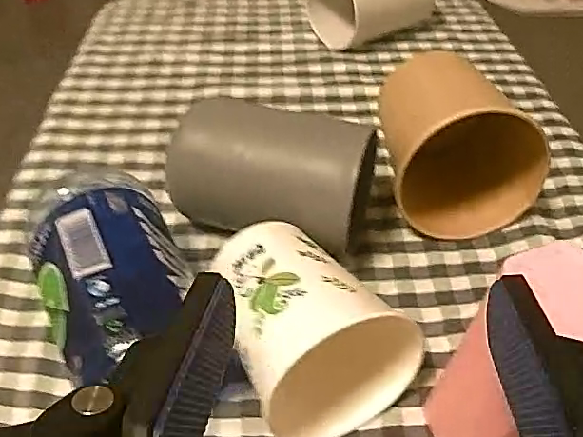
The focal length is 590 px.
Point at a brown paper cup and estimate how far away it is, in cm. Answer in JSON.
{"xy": [462, 159], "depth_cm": 37.7}
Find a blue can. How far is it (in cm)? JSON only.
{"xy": [101, 264], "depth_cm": 21.4}
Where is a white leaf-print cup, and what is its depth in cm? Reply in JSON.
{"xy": [320, 349], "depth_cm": 19.6}
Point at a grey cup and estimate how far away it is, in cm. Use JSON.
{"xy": [267, 168], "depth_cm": 28.0}
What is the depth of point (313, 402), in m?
0.214
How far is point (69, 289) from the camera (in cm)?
20.8
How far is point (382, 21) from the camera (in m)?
0.489
